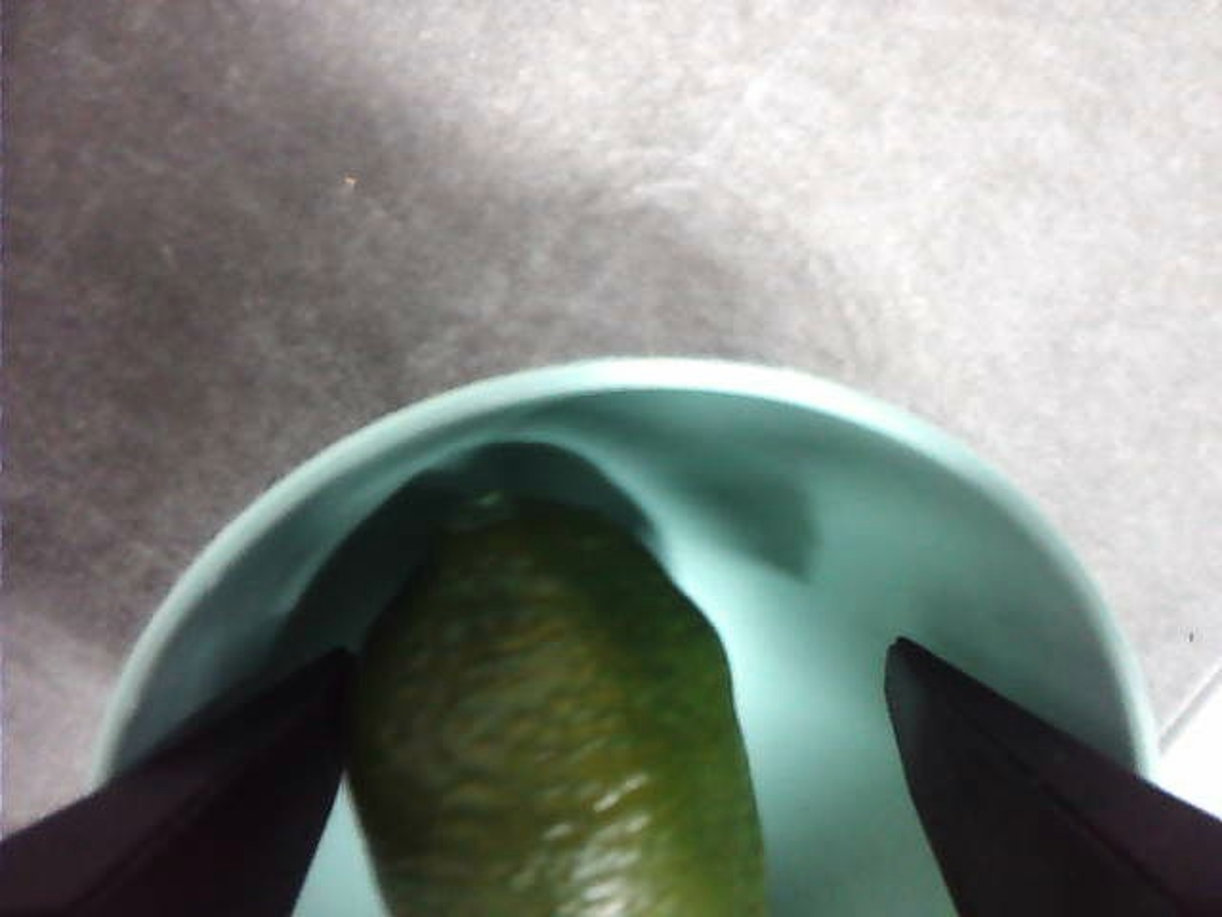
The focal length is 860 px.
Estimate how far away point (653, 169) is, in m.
0.143
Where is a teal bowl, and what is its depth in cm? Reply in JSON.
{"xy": [829, 530], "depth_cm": 13.3}
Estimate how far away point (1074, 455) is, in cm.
16.3
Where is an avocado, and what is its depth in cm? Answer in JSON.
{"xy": [548, 759], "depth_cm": 9.1}
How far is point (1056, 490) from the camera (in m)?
0.163
